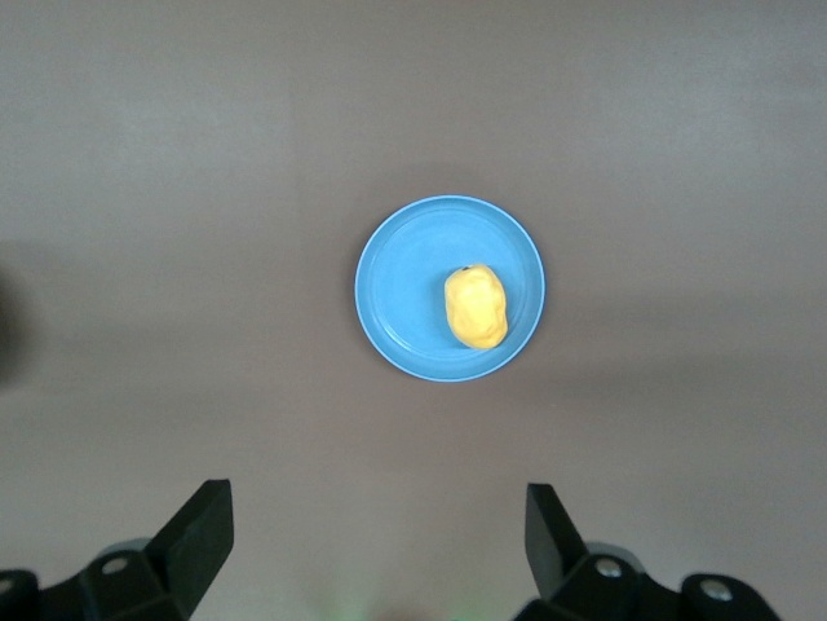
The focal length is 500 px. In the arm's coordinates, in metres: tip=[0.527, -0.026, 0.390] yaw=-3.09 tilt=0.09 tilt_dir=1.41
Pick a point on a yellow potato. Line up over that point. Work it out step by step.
Yellow potato: at (474, 294)
Spot straight below the gripper: (409, 294)
Error right in the picture ≈ 0.066 m
Error up in the picture ≈ 0.007 m
Picture right, in the arm's axes = (cos(yaw), sin(yaw)) = (cos(-3.09), sin(-3.09)) = (-0.999, -0.052)
Picture up, in the arm's axes = (-sin(yaw), cos(yaw)) = (0.052, -0.999)
Move = error right · picture right + error up · picture up = 0.066 · (-0.999, -0.052) + 0.007 · (0.052, -0.999) = (-0.066, -0.010) m
New position = tip + move = (0.527, -0.026) + (-0.066, -0.010) = (0.461, -0.036) m
Length of the move = √((-0.066)² + (-0.010)²) = 0.067 m
Lined up to begin with (within 0.02 m)? 0.067 ≥ 0.02, so no
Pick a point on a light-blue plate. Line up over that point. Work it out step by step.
Light-blue plate: at (437, 236)
Spot straight below the gripper: (409, 294)
Error right in the picture ≈ 0.030 m
Error up in the picture ≈ 0.063 m
Picture right, in the arm's axes = (cos(yaw), sin(yaw)) = (cos(-3.09), sin(-3.09)) = (-0.999, -0.052)
Picture up, in the arm's axes = (-sin(yaw), cos(yaw)) = (0.052, -0.999)
Move = error right · picture right + error up · picture up = 0.030 · (-0.999, -0.052) + 0.063 · (0.052, -0.999) = (-0.027, -0.064) m
New position = tip + move = (0.527, -0.026) + (-0.027, -0.064) = (0.500, -0.090) m
Length of the move = √((-0.027)² + (-0.064)²) = 0.069 m
Lined up to begin with (within 0.02 m)? 0.069 ≥ 0.02, so no
